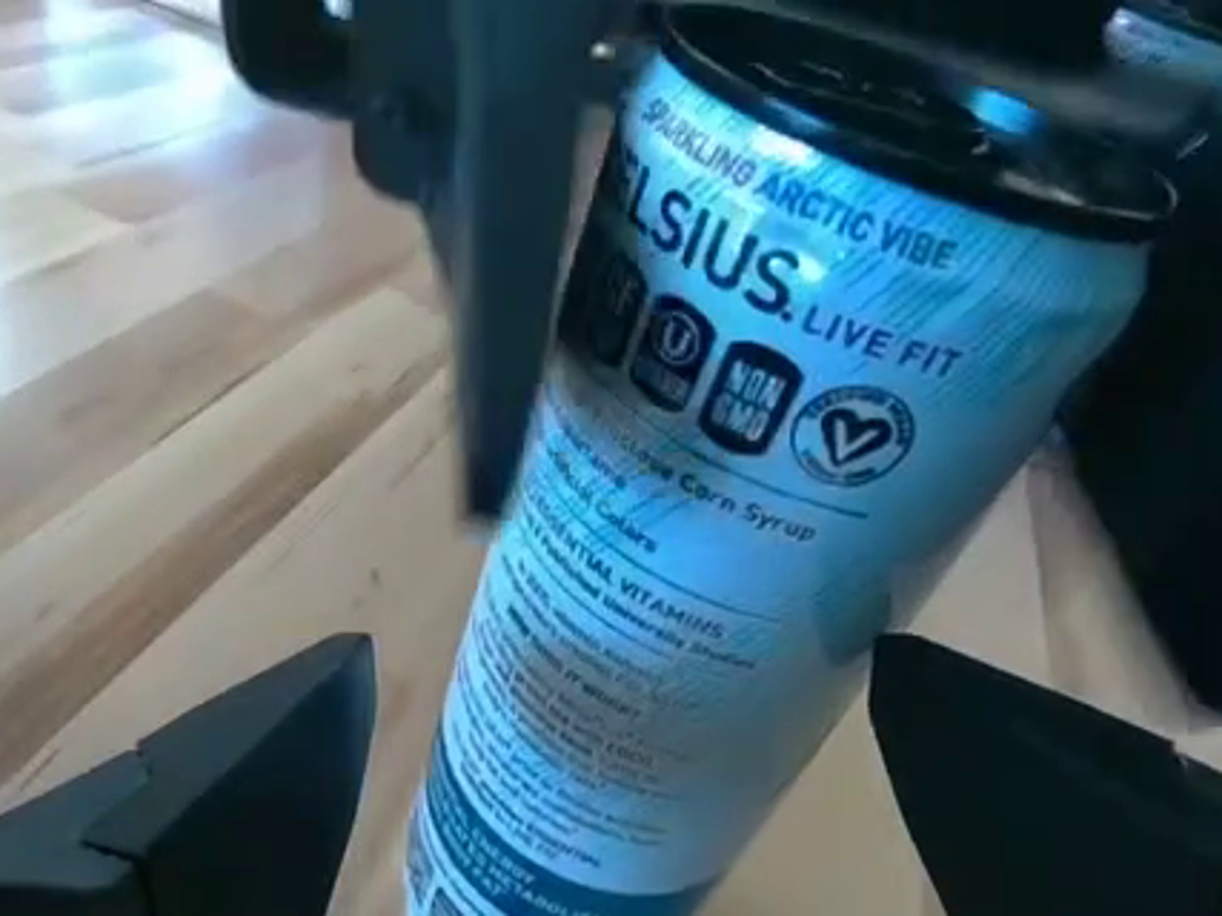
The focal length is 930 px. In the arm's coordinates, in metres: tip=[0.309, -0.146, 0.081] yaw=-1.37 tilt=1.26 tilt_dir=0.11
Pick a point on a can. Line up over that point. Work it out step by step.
Can: pixel (854, 281)
Going straight down, the gripper lands at: (639, 679)
Error right in the picture ≈ 0.001 m
Error up in the picture ≈ 0.001 m
Picture right, in the arm's axes = (cos(yaw), sin(yaw)) = (cos(-1.37), sin(-1.37)) = (0.199, -0.980)
Picture up, in the arm's axes = (-sin(yaw), cos(yaw)) = (0.980, 0.199)
Move = error right × picture right + error up × picture up = 0.001 × (0.199, -0.980) + 0.001 × (0.980, 0.199) = (0.001, -0.001) m
New position = tip + move = (0.309, -0.146) + (0.001, -0.001) = (0.310, -0.147) m
Distance to move = √(0.001² + (-0.001)²) = 0.001 m
Lined up to begin with (within 0.02 m)? 0.001 < 0.02, so yes
